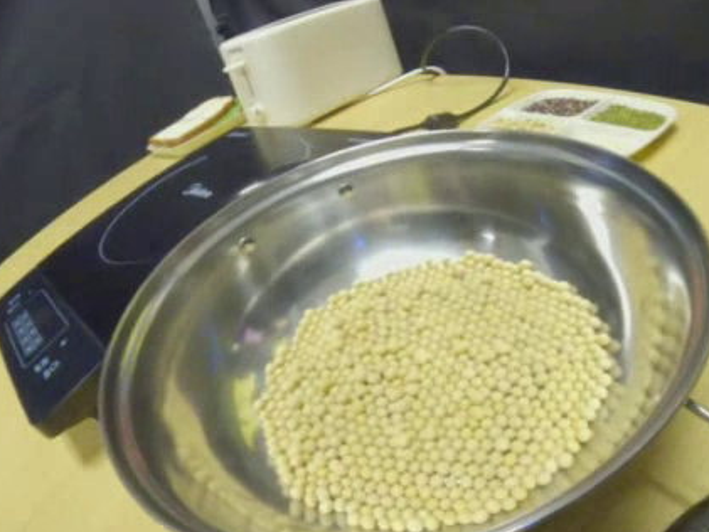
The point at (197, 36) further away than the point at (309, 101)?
Yes.
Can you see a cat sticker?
No.
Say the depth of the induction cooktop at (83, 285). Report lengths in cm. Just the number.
39.2
